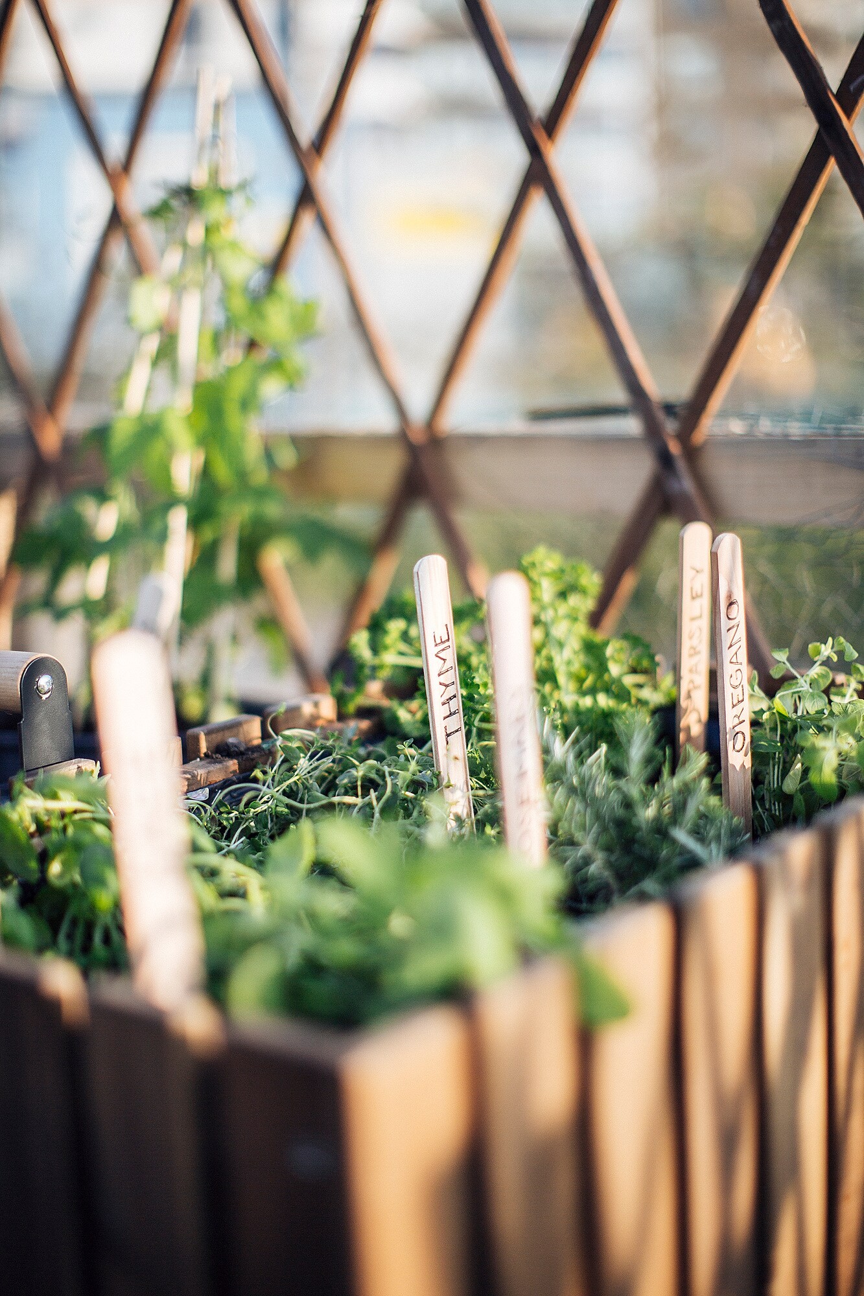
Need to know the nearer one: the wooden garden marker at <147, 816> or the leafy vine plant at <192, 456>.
I'd say the wooden garden marker.

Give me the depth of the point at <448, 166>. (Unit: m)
I'd say 1.131 m.

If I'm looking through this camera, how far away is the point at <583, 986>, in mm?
Its depth is about 478 mm.

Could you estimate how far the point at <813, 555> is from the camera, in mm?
The camera is 883 mm from the point at <813, 555>.

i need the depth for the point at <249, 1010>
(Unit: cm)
47.1 cm or so.

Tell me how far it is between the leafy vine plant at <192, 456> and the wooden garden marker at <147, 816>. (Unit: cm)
Close to 63.6 cm.

